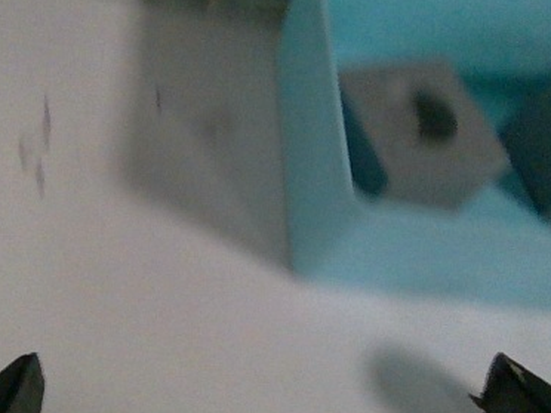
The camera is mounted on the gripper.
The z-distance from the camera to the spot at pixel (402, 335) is 16 inches.
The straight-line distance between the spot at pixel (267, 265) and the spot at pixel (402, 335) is 4 inches.
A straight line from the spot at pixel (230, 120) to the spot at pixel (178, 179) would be 3 inches long.
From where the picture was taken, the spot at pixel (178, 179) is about 16 inches away.
